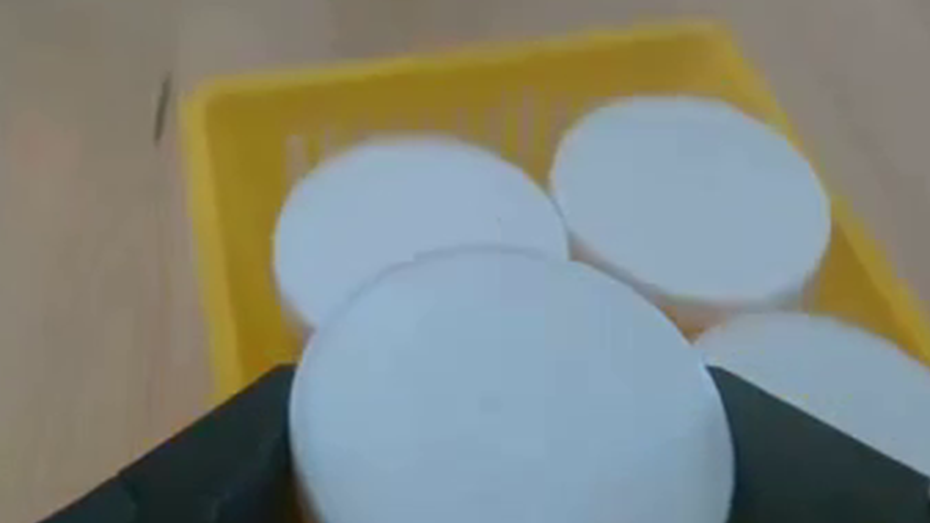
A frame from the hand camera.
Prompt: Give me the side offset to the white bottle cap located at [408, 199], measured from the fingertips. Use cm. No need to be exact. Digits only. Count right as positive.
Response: -1

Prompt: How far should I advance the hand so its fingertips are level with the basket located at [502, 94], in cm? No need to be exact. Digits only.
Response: 9

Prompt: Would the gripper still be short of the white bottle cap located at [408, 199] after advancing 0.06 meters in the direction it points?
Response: no

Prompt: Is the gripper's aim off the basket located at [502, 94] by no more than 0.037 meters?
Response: yes

